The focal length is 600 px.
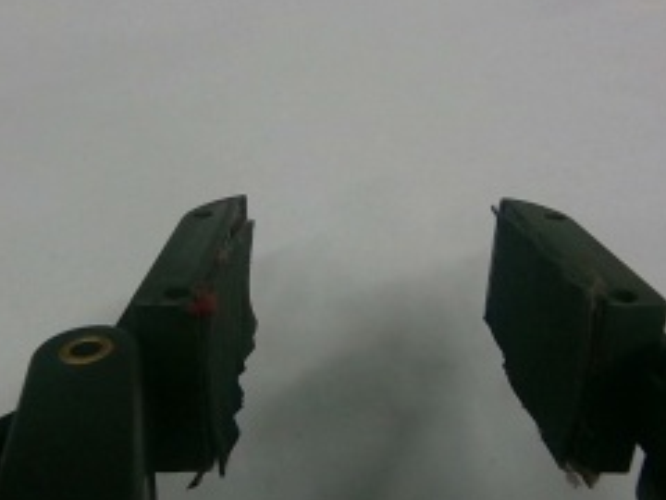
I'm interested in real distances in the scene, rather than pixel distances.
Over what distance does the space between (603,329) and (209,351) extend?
1.85 inches

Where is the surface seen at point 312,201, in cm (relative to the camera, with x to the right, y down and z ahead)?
(-0.5, -1.2, 15.1)

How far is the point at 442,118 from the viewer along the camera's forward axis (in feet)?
0.549

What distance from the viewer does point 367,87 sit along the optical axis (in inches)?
6.84

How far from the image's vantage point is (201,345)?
7.1cm

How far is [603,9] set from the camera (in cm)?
19.4

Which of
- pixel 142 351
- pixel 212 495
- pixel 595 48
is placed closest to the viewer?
pixel 142 351

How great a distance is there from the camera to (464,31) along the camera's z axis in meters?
0.188

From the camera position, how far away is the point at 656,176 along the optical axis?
0.155m

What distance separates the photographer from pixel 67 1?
0.197 meters

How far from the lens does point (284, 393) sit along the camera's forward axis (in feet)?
0.408

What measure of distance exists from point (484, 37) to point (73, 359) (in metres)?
0.162

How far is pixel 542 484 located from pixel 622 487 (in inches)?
0.58

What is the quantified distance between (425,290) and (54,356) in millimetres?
88

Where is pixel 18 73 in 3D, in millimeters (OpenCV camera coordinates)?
(-96, -53, 177)

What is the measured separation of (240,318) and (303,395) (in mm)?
39

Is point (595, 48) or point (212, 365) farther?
point (595, 48)

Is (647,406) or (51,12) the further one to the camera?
(51,12)

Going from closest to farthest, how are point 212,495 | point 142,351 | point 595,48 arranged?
1. point 142,351
2. point 212,495
3. point 595,48

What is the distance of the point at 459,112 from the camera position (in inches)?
6.62

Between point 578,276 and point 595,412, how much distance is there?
0.017 m

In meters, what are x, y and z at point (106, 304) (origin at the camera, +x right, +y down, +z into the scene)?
(-0.051, 0.012, 0.135)

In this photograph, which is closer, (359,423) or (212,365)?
(212,365)
